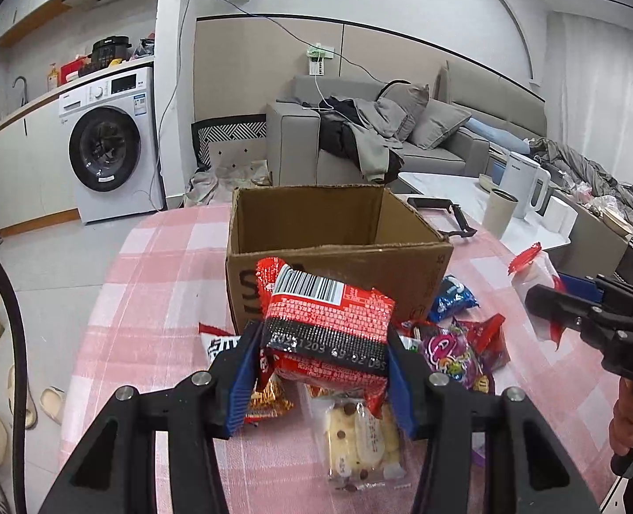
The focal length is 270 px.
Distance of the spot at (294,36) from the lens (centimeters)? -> 207.0 centimeters
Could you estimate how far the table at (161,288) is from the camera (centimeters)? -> 42.3 centimeters
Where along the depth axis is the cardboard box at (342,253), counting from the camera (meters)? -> 0.285 meters
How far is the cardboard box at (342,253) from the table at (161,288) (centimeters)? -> 33.6 centimeters
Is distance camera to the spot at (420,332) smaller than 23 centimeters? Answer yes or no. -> no
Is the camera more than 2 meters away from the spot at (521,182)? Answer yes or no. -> no
